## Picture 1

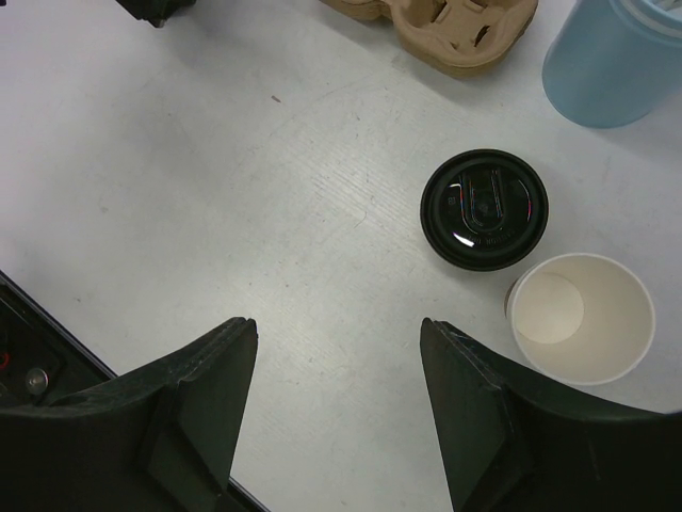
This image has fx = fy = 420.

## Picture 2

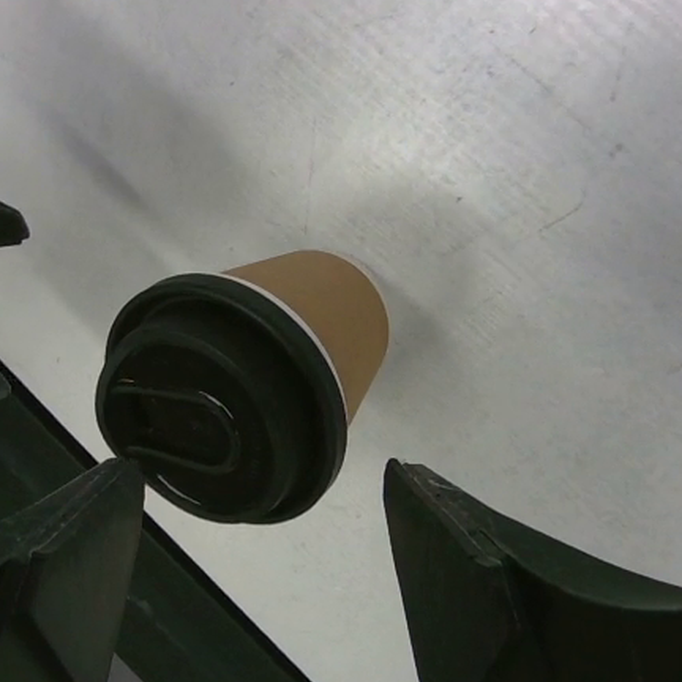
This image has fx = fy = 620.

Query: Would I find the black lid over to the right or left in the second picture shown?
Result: Left.
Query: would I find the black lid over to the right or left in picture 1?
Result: Right.
